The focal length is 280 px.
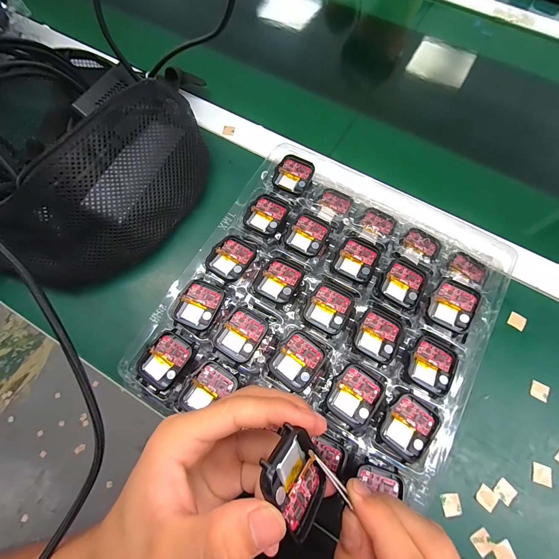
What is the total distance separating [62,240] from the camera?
267 millimetres

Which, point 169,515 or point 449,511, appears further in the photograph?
point 449,511

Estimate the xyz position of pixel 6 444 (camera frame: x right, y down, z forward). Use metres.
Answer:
(-0.817, 0.494, 0.850)

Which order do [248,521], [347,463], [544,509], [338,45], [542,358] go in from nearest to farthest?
[248,521], [347,463], [544,509], [542,358], [338,45]

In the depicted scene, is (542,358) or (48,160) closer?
(48,160)

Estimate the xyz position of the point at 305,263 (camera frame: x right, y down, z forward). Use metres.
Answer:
(0.025, -0.015, 0.276)

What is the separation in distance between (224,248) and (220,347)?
0.094 m

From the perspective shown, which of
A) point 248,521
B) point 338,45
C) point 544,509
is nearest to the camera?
point 248,521

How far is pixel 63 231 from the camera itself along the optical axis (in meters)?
0.265

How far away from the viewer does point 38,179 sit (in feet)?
0.772

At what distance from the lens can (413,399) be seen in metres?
0.227

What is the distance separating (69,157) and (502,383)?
0.438 meters

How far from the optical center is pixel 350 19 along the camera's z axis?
0.971 m

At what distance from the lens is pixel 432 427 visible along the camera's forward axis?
221mm

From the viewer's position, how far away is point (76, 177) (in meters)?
0.241

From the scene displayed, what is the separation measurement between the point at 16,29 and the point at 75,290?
1.257 feet

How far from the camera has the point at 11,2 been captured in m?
0.367

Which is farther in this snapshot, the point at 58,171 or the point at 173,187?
the point at 173,187

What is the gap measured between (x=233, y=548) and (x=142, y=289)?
0.248 metres

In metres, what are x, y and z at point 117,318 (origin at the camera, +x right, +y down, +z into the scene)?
(-0.167, 0.040, 0.292)

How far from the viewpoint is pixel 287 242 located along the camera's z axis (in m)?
0.282

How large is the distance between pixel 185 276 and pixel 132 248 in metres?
0.072

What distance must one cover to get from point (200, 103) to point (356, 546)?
1.525ft
